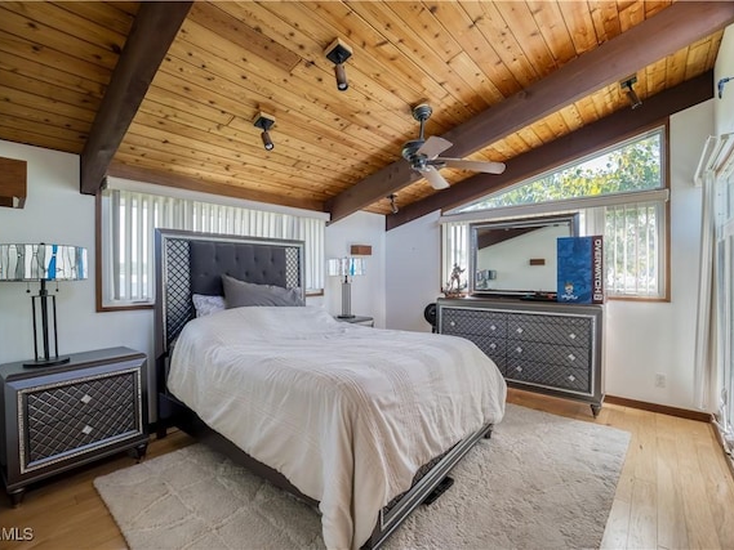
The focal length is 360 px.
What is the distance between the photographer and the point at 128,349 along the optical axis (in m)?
2.75

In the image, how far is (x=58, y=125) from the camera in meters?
2.43

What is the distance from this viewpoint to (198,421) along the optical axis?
8.58 feet

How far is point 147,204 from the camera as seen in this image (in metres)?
3.14

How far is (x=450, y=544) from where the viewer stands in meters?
1.79

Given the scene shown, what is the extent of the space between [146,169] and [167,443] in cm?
236

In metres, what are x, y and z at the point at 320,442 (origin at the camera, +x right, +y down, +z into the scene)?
(-0.22, 0.78, 1.66)

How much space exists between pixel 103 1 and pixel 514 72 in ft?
9.09

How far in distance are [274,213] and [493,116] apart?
8.25ft

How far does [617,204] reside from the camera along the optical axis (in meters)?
3.76

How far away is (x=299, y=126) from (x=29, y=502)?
320 cm

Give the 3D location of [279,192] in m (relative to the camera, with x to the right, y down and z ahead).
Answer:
(-1.05, -0.98, 4.21)

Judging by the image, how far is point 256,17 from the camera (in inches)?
81.4

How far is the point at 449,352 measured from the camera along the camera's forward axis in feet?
8.01

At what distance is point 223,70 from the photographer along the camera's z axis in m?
2.35

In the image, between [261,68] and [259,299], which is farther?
[259,299]

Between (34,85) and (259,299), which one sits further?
(259,299)

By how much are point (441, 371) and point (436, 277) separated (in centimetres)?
309

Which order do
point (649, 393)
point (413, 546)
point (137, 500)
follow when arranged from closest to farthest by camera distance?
point (413, 546)
point (137, 500)
point (649, 393)

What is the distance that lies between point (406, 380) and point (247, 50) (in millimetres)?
2255

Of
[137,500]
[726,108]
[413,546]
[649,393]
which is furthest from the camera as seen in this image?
[649,393]

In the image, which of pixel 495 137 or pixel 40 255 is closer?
pixel 40 255

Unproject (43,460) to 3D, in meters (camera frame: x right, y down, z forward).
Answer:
(-1.99, 1.14, 2.13)
